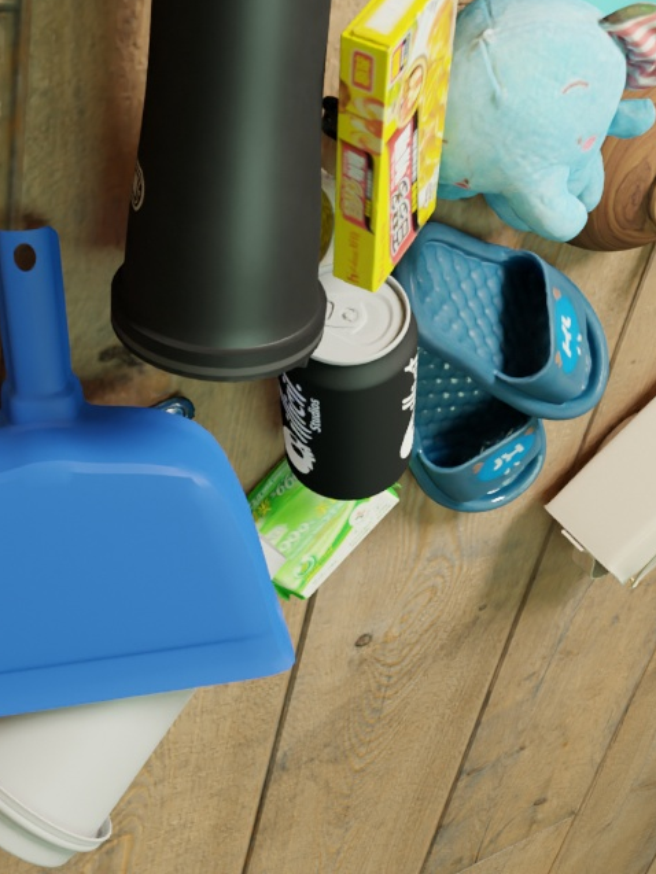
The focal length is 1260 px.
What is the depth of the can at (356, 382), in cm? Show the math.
Opposite edges: (323, 264), (316, 494)
True size parallel to the image plane ≈ 13.5 cm
Size in pixels = √((323 - 316)² + (494 - 264)²) = 230 px
Distance from the camera = focal length · true size / size in pixels = 1260 · 13.5 / 230 = 74.0 cm
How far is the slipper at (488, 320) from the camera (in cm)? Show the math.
Opposite edges: (407, 251), (604, 387)
True size parallel to the image plane ≈ 15.2 cm
Size in pixels = √((604 - 407)² + (387 - 251)²) = 239 px
Distance from the camera = focal length · true size / size in pixels = 1260 · 15.2 / 239 = 80.1 cm
